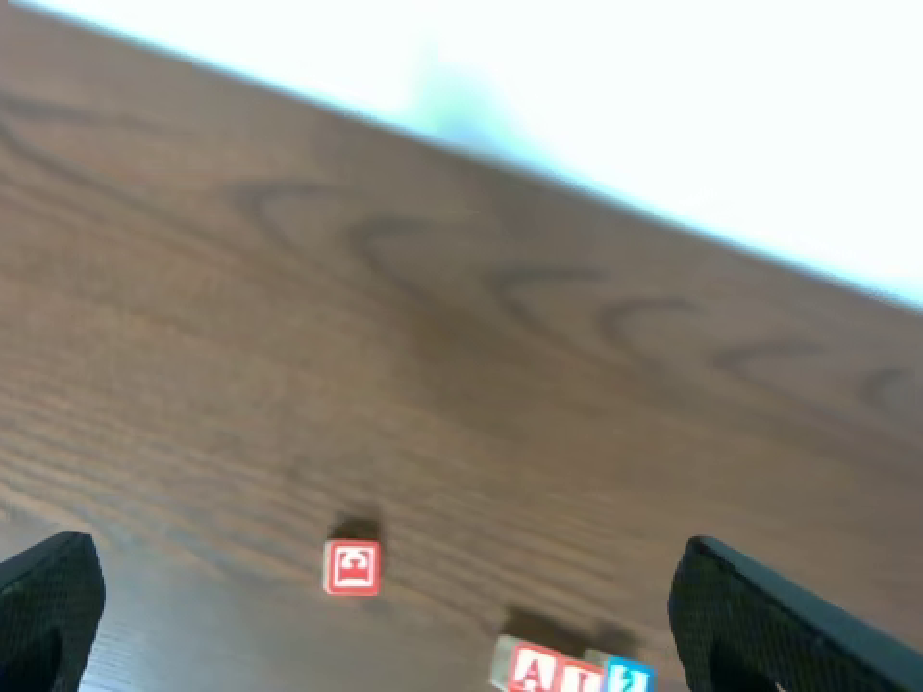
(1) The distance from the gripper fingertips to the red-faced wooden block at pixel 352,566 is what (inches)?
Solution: Roughly 11.8 in
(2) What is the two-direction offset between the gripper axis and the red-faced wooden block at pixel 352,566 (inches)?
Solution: 0.7 in to the left and 8.4 in down
